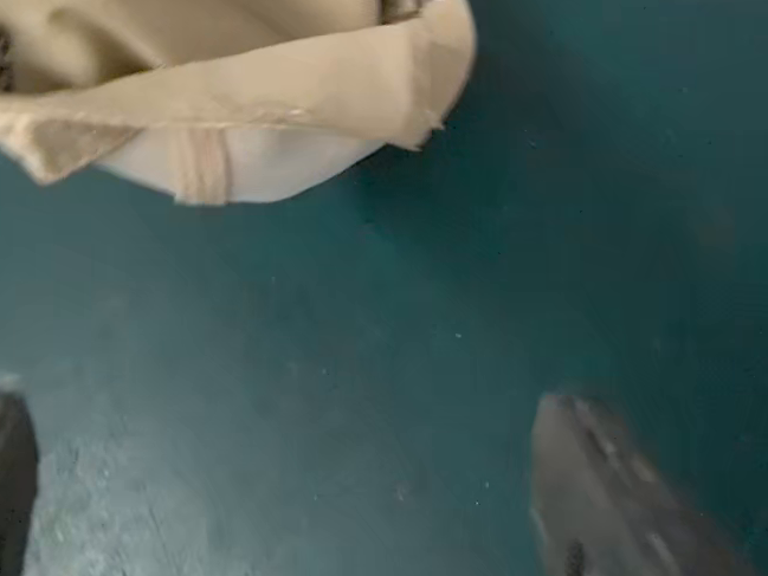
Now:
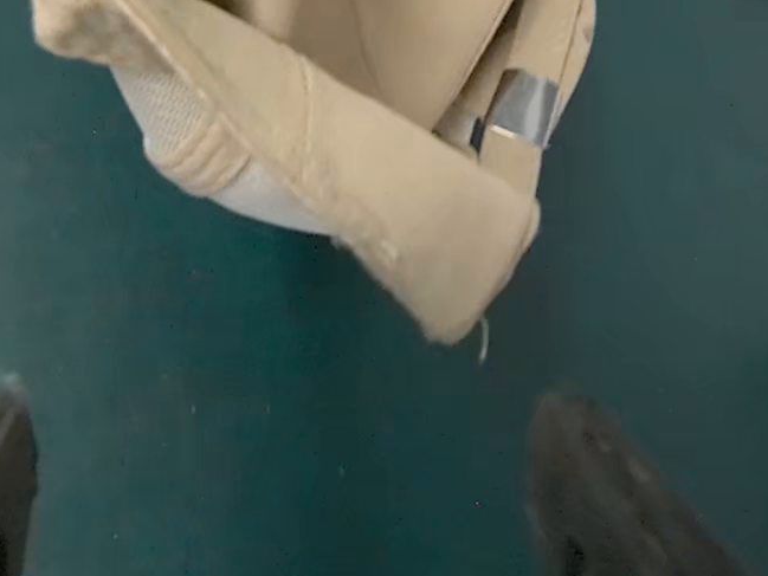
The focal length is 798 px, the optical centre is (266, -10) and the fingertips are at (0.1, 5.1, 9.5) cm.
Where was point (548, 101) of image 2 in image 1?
out of view
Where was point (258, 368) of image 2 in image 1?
[360, 305]
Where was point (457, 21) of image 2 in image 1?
out of view
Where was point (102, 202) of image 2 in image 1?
[185, 278]
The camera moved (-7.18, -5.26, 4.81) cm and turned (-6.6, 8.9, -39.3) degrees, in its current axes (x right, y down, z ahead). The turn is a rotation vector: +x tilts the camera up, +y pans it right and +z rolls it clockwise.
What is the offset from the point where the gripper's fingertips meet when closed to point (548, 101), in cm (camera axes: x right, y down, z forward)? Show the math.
Match in image 1: out of view, so can't triangulate
Estimated depth ≈ 22.2 cm
Right of the camera ≈ 7.8 cm
Down from the camera ≈ 2.9 cm
From the fingertips = (right, down, depth) - fingertips = (7.8, 2.9, 22.2) - (0.1, 5.1, 9.5) = (7.7, -2.2, 12.7) cm
Between the fingers? no
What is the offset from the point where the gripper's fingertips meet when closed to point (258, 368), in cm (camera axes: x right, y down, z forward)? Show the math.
Match in image 1: (360, 305)
Lens distortion: small
With the camera's turn undone = (360, 305) rotated by (6.6, -8.9, 39.3) degrees = (58, 161)
Shift in y = 161 - 368 = -207 px
Pixels from centre = 161 - (-10) = 171 px
Depth = (focal length · move down - pixels from centre · move ahead) / shift = (798 · (-5.26) - 171 · 4.81) / (-207) = (-4197.48 - 822.51) / (-207) = -5019.99 / (-207) = 24.3 cm
Right of the camera ≈ -0.2 cm
Down from the camera ≈ 10.8 cm
From the fingertips = (right, down, depth) - fingertips = (-0.2, 10.8, 24.3) - (0.1, 5.1, 9.5) = (-0.3, 5.7, 14.8) cm
Between the fingers? no
